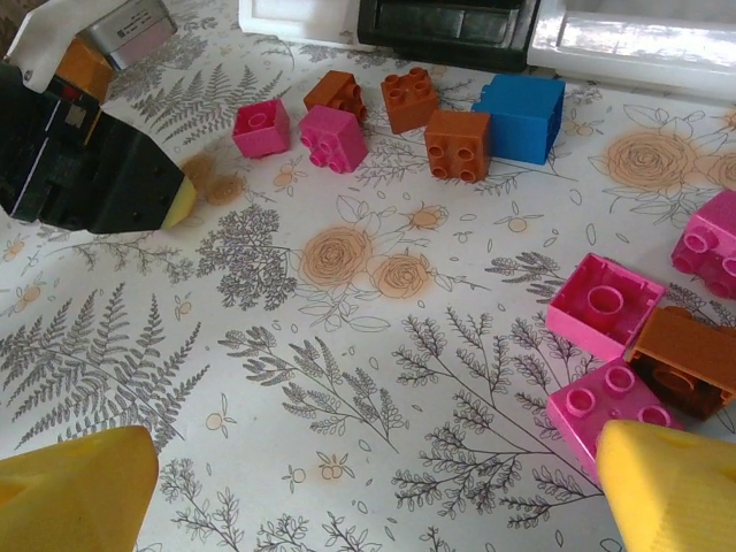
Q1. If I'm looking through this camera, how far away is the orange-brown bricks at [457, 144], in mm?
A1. 235 millimeters

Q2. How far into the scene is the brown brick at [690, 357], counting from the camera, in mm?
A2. 148 millimeters

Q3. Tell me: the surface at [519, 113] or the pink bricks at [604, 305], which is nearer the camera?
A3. the pink bricks at [604, 305]

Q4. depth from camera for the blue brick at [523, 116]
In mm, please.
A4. 228 millimeters

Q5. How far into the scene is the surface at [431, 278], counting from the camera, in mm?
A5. 226 millimeters

